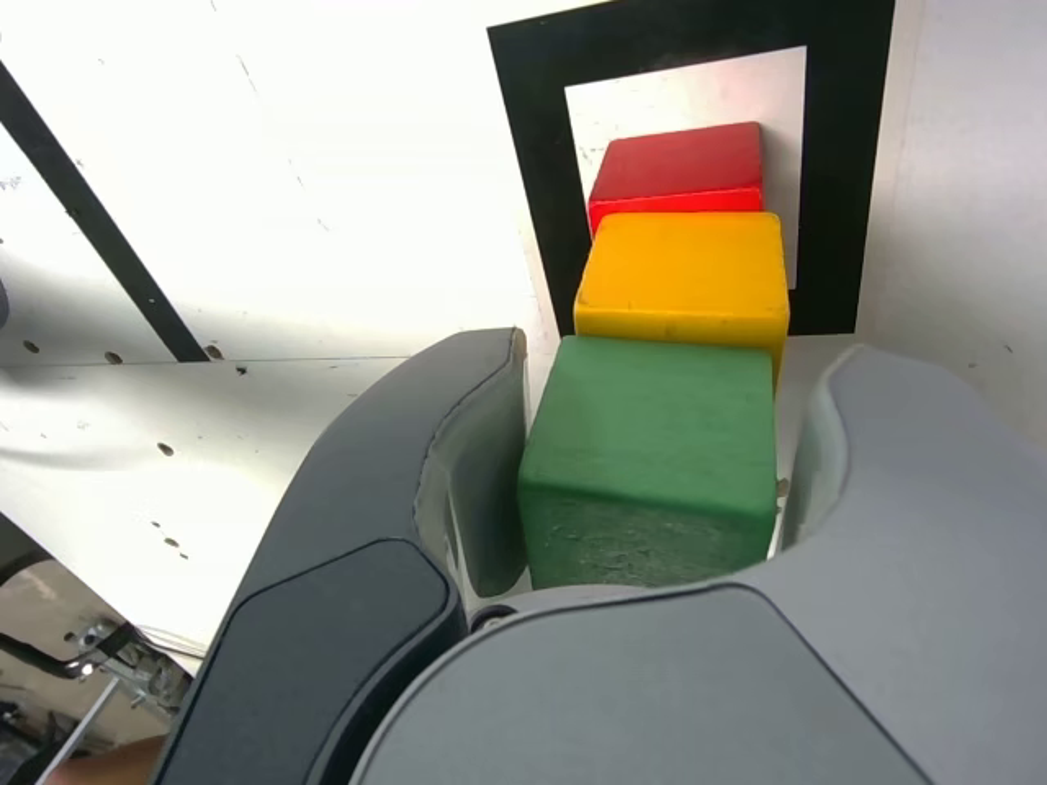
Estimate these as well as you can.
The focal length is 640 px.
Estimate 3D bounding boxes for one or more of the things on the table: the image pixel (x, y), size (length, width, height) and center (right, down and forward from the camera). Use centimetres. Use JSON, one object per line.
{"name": "yellow block", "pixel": [702, 278], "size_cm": [3.9, 0.9, 8.1], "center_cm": [3.8, -4.0, 14.9]}
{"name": "red block", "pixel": [710, 169], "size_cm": [3.8, 0.7, 4.0], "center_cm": [3.9, -5.7, 16.1]}

